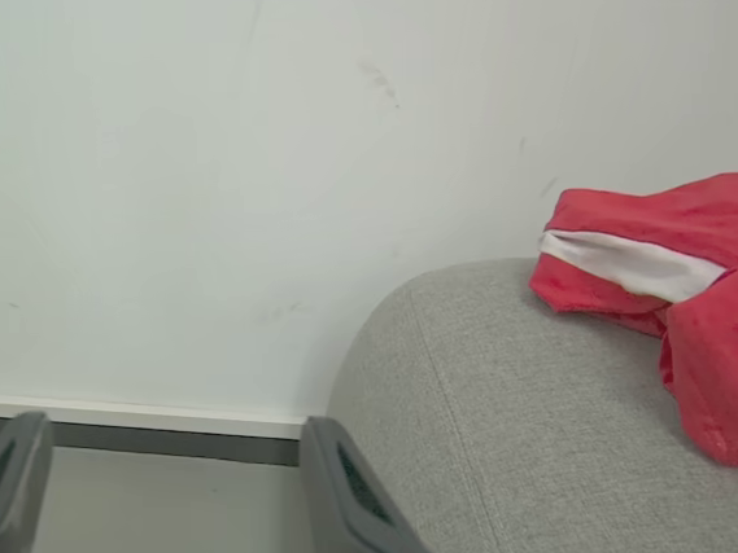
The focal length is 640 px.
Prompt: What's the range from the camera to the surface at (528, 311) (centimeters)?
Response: 41.4 centimeters

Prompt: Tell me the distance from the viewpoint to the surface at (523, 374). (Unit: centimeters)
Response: 36.0 centimeters

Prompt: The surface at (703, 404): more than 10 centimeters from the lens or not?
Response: yes

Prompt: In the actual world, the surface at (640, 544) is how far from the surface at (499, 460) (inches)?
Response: 2.7 inches

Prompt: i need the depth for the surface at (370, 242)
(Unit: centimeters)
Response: 63.7 centimeters

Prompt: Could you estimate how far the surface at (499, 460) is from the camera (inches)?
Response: 12.2 inches

